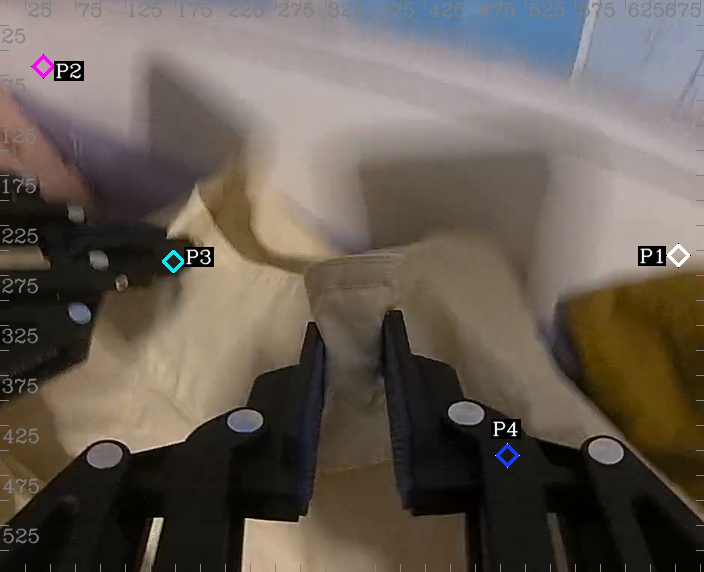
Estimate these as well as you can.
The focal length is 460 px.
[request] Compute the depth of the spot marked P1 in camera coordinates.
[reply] approximately 0.132m
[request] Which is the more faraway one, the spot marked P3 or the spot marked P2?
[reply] the spot marked P2
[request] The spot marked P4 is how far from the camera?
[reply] approximately 0.070m
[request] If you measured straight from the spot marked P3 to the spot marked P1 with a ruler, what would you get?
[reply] approximately 0.198m
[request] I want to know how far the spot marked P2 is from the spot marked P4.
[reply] approximately 0.437m
